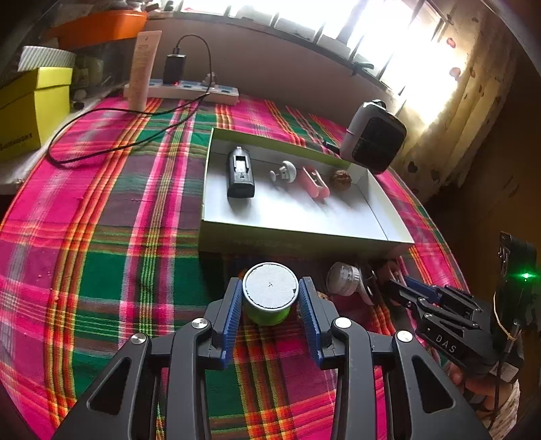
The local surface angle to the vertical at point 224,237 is 1 deg.
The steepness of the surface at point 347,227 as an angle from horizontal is 1 deg.
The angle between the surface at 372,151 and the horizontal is 86 deg.
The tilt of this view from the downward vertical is 47 deg.
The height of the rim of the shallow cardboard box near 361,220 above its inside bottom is 36mm.
